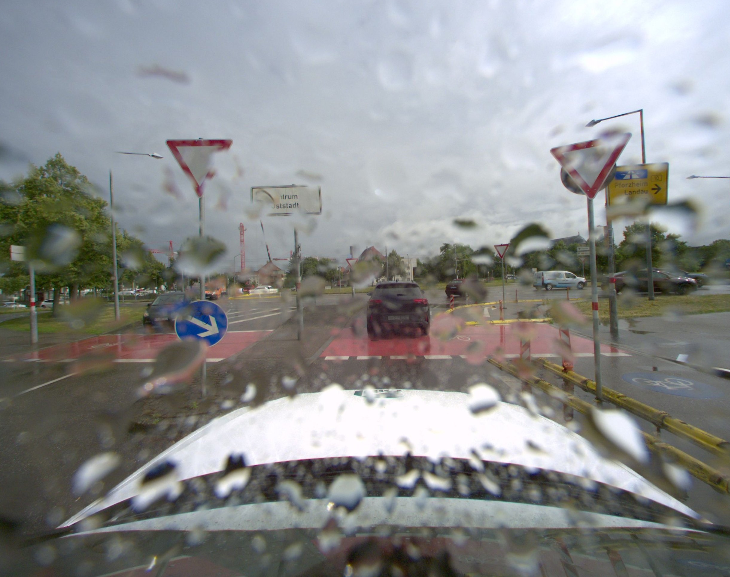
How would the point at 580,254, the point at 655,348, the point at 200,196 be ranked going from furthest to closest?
1. the point at 580,254
2. the point at 655,348
3. the point at 200,196

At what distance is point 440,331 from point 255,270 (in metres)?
5.28

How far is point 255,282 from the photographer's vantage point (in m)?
3.91

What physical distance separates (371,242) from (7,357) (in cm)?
1496

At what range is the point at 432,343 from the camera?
7555mm

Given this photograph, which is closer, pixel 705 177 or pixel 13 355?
pixel 705 177

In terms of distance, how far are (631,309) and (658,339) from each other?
6666 millimetres

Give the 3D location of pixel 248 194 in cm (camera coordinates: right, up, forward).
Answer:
(-160, 127, 400)

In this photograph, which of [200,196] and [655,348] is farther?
[655,348]

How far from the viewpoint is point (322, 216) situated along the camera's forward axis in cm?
799

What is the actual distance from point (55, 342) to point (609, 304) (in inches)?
888

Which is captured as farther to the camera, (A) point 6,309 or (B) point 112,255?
(A) point 6,309

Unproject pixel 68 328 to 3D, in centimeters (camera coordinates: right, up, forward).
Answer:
(-1530, -200, 1550)

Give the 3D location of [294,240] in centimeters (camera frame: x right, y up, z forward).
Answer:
(-193, 129, 798)

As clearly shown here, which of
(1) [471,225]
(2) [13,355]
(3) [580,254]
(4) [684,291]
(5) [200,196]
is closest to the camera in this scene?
(5) [200,196]

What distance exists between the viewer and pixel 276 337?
384cm

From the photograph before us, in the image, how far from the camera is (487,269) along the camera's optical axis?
15348 millimetres

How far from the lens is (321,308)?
53.3ft

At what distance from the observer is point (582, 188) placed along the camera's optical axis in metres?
3.59

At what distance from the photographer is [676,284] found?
1747 cm

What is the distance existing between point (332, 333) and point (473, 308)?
8.98 metres

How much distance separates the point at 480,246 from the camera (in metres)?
15.0

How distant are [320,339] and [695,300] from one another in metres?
17.5
